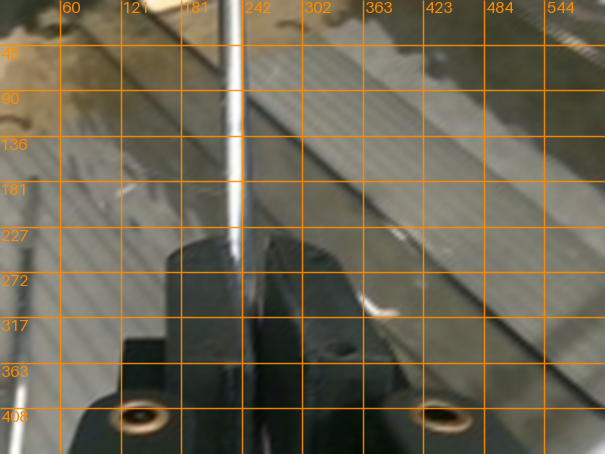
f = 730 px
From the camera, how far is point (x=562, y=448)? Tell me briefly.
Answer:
207 mm or so.
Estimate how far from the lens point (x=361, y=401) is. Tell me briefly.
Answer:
About 81 mm.
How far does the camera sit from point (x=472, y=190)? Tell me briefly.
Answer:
Its depth is about 365 mm.
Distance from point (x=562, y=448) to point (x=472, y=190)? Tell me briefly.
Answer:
Approximately 176 mm.
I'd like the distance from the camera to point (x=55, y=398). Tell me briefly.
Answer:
I'd estimate 233 mm.
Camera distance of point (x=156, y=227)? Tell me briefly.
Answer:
Estimated at 264 mm.
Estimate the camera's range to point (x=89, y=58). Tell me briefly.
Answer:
The camera is 258 mm from point (x=89, y=58).
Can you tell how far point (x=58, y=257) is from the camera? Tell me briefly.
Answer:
I'd estimate 272 mm.
